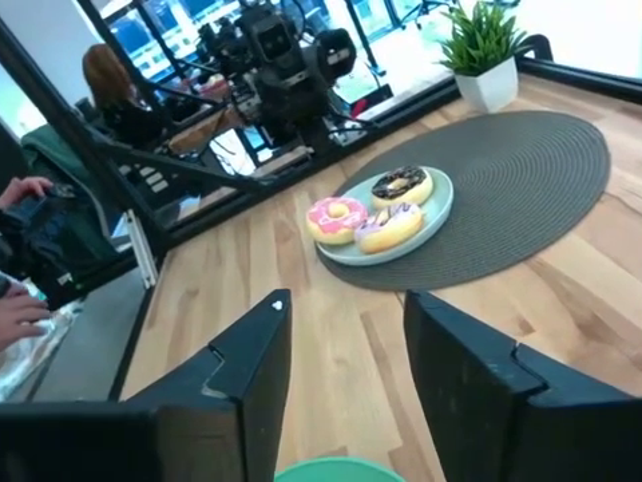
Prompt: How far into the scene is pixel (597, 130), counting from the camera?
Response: Around 514 millimeters

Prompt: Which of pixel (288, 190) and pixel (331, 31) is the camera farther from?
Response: Pixel (288, 190)

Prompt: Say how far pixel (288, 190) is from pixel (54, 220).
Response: Around 473 millimeters

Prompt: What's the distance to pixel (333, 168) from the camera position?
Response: Around 784 millimeters

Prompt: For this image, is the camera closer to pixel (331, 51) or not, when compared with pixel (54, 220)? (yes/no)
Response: Yes

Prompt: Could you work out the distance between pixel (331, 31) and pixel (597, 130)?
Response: Around 356 millimeters

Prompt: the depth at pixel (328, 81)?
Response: Around 605 millimeters

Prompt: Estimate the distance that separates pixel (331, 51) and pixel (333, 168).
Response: Around 230 millimeters

